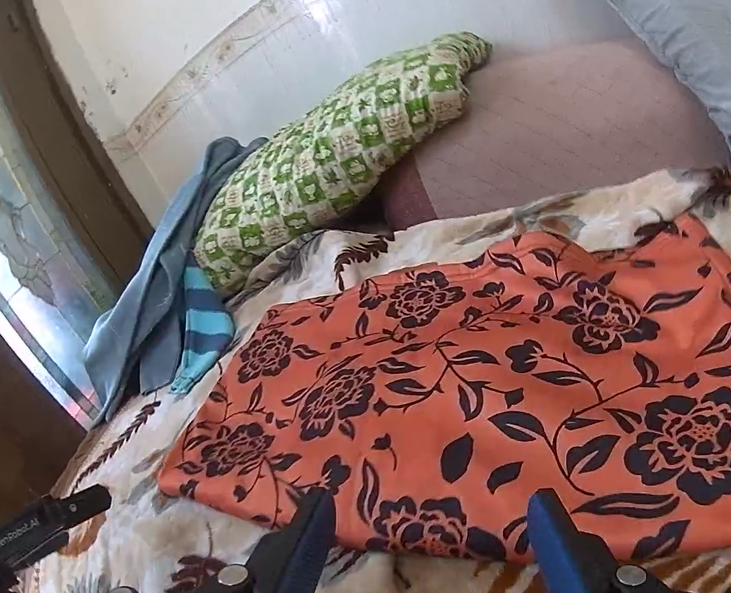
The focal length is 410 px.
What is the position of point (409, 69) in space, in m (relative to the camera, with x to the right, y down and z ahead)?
(0.048, -0.325, 0.517)

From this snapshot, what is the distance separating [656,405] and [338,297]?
345 mm

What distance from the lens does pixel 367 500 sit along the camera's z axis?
214 millimetres

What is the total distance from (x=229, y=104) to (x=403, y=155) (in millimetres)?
667

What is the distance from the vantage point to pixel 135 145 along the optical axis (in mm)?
1178

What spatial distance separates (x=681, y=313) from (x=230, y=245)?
61.1 centimetres

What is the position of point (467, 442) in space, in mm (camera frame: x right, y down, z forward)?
(57, 82, 216)

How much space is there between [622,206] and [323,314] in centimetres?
35.7

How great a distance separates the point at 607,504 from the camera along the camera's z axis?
0.147 meters

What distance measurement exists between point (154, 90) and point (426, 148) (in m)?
0.969

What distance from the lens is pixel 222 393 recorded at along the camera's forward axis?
40.5 cm

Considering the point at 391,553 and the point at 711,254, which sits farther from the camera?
the point at 711,254

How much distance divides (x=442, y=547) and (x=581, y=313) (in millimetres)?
196

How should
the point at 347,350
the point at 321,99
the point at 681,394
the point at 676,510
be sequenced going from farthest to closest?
the point at 321,99, the point at 347,350, the point at 681,394, the point at 676,510

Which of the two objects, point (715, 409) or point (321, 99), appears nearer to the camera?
point (715, 409)

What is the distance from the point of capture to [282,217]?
2.031 ft

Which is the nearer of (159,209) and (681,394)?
(681,394)

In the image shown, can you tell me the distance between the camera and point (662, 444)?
0.503ft

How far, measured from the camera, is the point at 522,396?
218 mm

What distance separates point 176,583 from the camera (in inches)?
9.64

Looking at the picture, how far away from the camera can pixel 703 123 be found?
384 millimetres

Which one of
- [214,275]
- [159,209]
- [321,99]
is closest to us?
[214,275]

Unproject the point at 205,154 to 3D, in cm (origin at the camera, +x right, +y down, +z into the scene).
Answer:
(-32.7, -29.9, 76.2)
